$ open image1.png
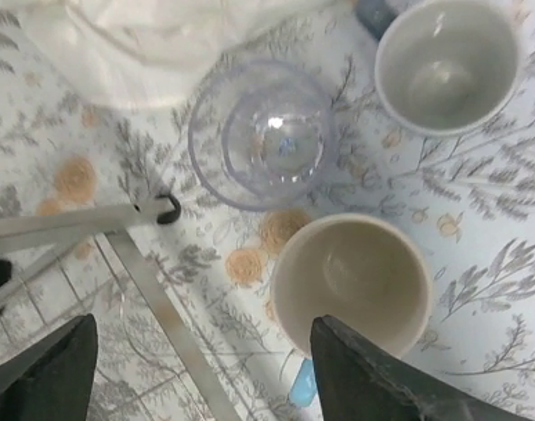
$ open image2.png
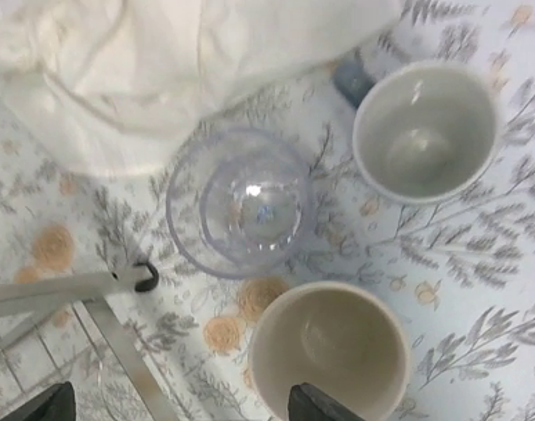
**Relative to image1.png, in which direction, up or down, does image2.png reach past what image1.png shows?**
up

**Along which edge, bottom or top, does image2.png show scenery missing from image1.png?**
top

